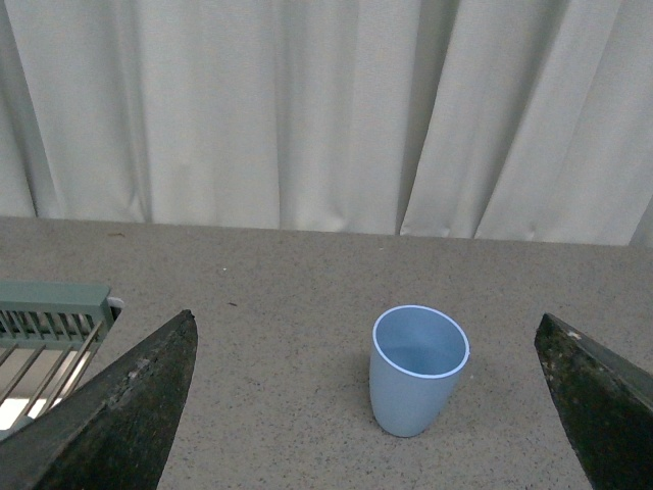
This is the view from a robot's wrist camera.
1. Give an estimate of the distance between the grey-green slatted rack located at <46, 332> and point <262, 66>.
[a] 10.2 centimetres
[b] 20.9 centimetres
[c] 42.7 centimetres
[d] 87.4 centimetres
[c]
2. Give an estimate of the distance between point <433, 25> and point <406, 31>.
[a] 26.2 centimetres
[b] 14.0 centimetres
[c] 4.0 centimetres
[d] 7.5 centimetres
[c]
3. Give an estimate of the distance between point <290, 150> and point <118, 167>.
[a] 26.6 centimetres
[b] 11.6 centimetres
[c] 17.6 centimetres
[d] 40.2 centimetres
[a]
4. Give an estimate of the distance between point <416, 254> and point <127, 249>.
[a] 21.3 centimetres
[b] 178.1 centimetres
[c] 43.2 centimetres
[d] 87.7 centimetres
[c]
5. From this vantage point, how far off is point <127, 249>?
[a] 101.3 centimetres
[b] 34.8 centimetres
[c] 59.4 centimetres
[c]
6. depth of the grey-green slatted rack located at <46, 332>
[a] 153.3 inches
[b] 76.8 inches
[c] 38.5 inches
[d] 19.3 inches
[d]
